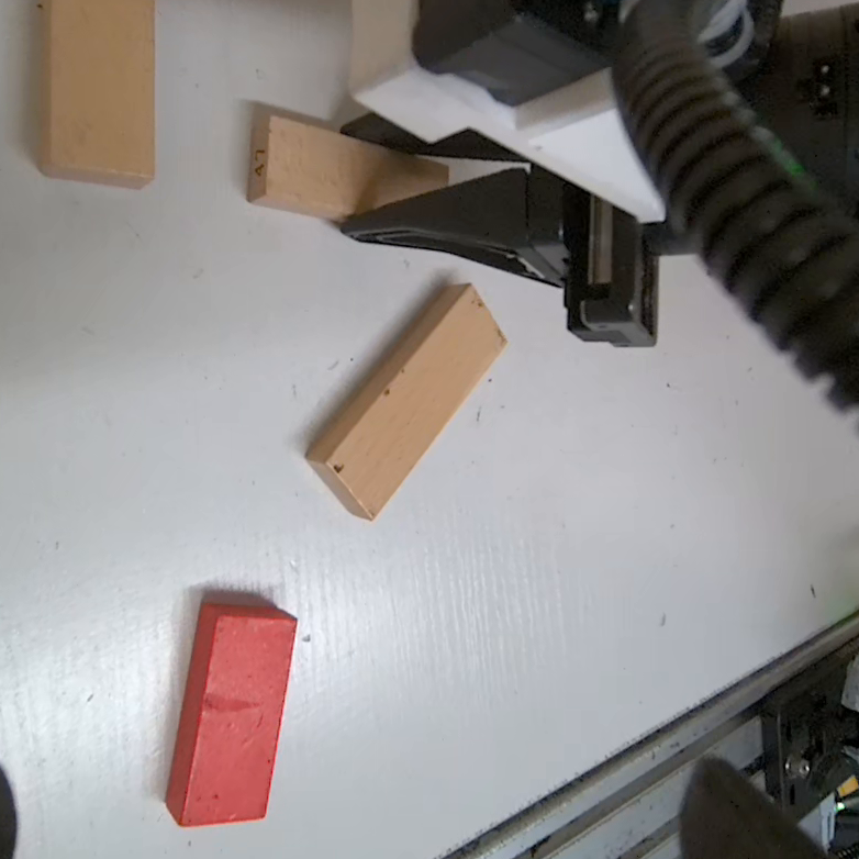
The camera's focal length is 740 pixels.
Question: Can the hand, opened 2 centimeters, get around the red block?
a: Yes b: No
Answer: b

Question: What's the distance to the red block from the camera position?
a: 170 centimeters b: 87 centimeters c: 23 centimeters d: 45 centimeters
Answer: c

